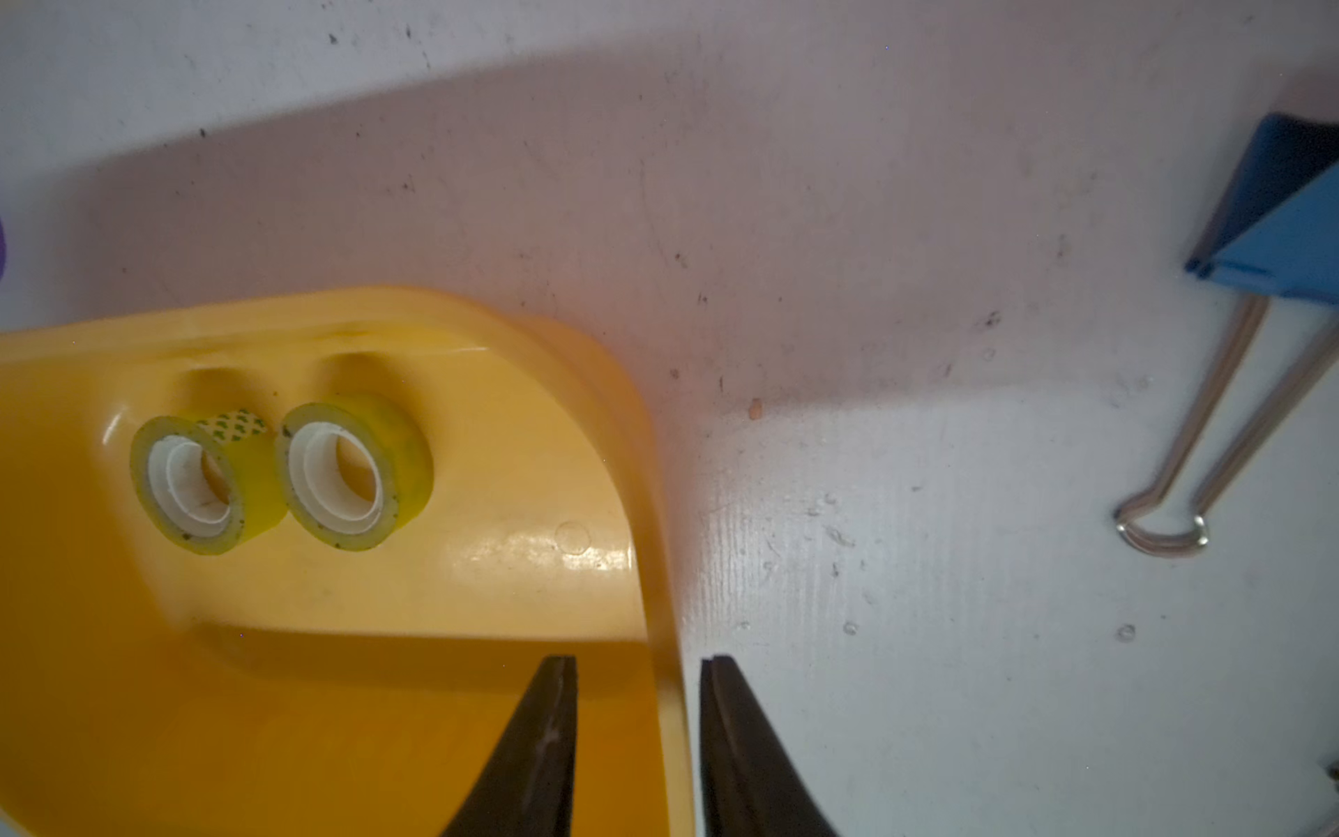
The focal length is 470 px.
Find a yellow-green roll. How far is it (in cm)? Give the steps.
Position in the image: (351, 521)
Opposite edges: (335, 396), (377, 545)
Span in pixels = sqrt((377 - 335)^2 + (545 - 396)^2) = 155 px
Real span: about 4.6 cm
Depth = focal length * real span / span in pixels = 470 * 4.6 / 155 = 13.9 cm
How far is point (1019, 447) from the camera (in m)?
0.133
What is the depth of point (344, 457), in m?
0.158
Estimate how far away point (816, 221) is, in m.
0.126
